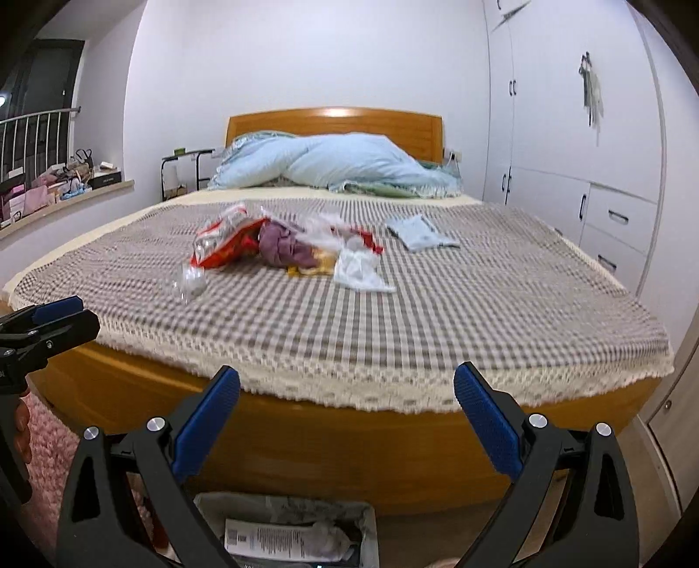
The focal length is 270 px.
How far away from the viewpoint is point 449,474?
0.835ft

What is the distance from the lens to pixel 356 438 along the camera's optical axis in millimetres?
214

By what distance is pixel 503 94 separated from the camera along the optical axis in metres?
1.390

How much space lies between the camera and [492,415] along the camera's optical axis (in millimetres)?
75

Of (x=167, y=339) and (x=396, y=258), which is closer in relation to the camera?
(x=167, y=339)

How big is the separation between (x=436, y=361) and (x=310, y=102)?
2248 millimetres

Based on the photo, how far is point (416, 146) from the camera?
1.839 m

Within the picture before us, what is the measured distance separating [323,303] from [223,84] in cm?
253.7

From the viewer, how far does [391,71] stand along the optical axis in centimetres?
162.8

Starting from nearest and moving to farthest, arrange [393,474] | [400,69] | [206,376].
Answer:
[206,376], [393,474], [400,69]

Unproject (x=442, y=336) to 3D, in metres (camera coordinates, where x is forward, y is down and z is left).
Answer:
(0.244, 0.045, -0.091)

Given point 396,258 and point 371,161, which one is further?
point 371,161

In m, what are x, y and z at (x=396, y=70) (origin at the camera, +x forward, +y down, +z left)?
(1.617, -1.770, -0.394)

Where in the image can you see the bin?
(284,533)

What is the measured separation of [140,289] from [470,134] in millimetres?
2378

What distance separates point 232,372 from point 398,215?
2.332 feet

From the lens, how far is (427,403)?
0.195 metres

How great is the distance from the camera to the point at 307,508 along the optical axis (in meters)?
0.289
